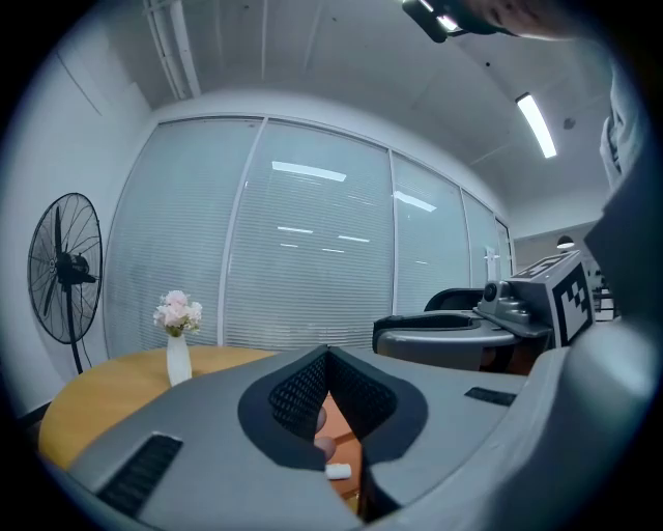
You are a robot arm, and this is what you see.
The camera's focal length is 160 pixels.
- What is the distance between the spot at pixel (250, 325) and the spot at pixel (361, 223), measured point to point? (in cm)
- The distance is about 96.8 centimeters.
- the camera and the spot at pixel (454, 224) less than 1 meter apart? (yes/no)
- No.
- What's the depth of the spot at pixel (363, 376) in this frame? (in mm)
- I'd say 68 millimeters.
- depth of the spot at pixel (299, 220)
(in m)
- Close to 0.957 meters.
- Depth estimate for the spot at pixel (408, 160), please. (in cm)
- It's 132.6 centimeters away.
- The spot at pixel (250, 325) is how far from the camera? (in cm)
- I'd estimate 80.9 centimeters.
